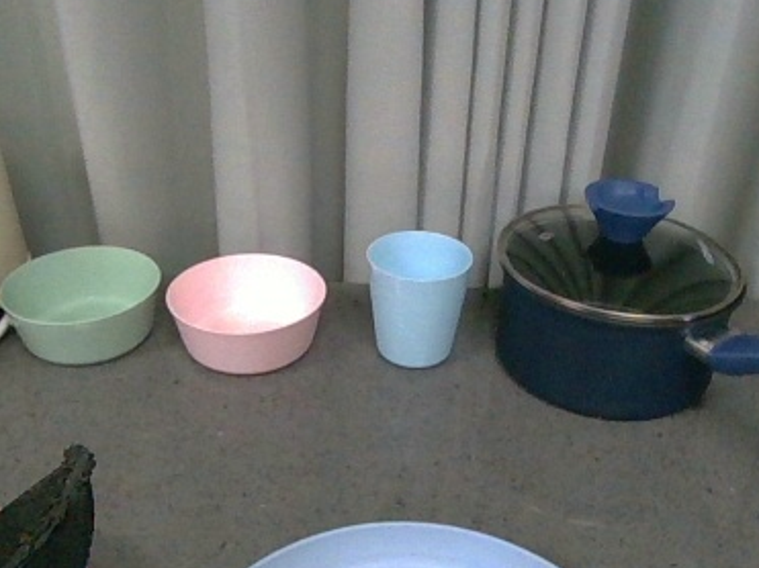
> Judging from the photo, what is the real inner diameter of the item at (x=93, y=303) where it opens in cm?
Approx. 11.2 cm
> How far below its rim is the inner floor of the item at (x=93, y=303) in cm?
Approx. 3.6 cm
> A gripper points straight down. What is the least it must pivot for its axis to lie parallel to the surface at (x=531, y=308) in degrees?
Approx. 5 deg
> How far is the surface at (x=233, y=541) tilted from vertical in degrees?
Approx. 90 deg
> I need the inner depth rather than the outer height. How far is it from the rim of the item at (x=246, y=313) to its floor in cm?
Approx. 4.0 cm
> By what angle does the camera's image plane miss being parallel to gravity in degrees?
Approx. 30 deg
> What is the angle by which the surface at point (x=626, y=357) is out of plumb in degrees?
Approx. 3 deg
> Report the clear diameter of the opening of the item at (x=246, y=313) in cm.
Approx. 11.0 cm
